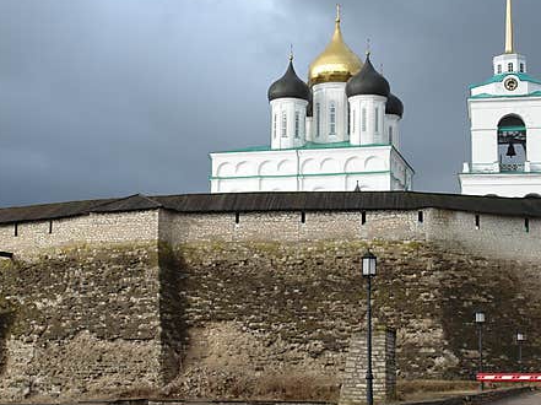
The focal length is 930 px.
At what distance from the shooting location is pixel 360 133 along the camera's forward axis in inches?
1945

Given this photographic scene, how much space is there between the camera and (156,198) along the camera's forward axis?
32131 mm

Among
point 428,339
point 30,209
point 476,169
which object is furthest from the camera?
point 476,169

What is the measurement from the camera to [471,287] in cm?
2964

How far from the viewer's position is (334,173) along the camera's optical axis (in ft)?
162

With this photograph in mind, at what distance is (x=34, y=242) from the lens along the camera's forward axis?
32020 millimetres

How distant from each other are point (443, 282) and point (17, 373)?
1405cm

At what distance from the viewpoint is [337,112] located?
171ft

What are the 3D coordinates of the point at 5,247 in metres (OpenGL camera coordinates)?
(-9.32, -1.57, -32.52)

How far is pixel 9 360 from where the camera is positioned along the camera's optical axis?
3043 cm

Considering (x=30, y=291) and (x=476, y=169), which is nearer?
(x=30, y=291)

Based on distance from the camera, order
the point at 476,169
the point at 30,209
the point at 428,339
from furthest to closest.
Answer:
the point at 476,169
the point at 30,209
the point at 428,339

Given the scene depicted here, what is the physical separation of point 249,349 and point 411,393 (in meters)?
7.97

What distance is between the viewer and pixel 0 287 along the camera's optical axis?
31.8 m

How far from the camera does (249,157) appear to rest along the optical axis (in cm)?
5130

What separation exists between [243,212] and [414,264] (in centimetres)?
585

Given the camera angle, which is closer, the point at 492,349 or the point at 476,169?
the point at 492,349

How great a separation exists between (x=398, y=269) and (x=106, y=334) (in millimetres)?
9506

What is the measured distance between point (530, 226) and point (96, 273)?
47.8 ft

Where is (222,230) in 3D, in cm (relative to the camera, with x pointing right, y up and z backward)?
(-159, -92, -3077)

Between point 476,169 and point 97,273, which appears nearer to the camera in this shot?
point 97,273

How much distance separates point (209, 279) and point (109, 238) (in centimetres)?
366

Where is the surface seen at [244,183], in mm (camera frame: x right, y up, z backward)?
(-1406, 1022, -50783)
